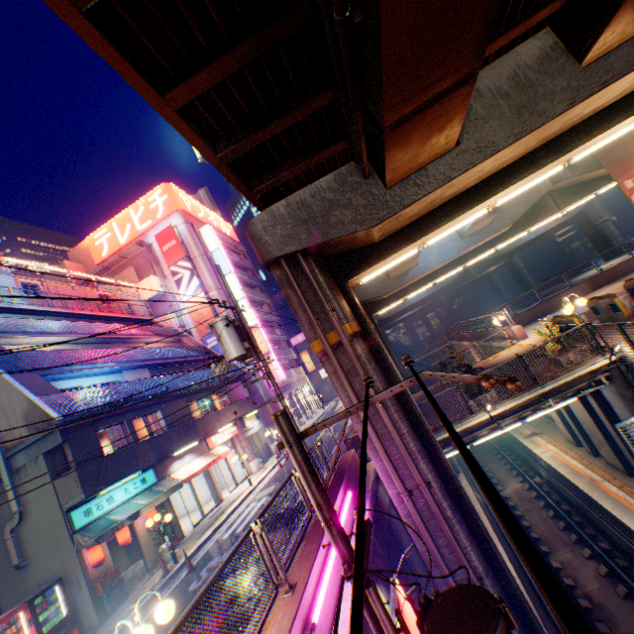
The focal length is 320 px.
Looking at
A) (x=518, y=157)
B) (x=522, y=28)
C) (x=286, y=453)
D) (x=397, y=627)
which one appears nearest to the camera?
(x=397, y=627)

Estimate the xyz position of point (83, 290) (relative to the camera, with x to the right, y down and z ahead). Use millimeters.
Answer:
(-19445, -2188, 26422)

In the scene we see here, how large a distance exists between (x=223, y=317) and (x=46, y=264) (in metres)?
67.2

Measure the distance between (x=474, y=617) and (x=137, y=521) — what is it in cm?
1698

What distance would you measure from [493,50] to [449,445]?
12.5 metres

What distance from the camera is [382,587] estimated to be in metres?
7.48

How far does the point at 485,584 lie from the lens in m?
8.15

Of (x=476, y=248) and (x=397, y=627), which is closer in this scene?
(x=397, y=627)

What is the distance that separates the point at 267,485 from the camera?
63.4 feet

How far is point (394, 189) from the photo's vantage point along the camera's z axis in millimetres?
8742

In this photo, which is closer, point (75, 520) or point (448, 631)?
point (448, 631)

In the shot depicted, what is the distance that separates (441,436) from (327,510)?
982cm

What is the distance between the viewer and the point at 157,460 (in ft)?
51.6

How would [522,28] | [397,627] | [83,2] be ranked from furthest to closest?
1. [522,28]
2. [83,2]
3. [397,627]

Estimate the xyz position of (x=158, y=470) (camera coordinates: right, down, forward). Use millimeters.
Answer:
(-8388, 8125, 16828)

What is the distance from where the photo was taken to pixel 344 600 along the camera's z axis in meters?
5.91

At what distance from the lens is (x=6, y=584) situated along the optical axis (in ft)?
41.2

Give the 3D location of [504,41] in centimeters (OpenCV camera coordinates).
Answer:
(452, -665, 764)

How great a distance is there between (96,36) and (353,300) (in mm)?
7960

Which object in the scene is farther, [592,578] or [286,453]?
[286,453]

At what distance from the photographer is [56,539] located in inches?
479

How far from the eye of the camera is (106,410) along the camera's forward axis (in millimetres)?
14766

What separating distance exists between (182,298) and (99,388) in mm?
20385
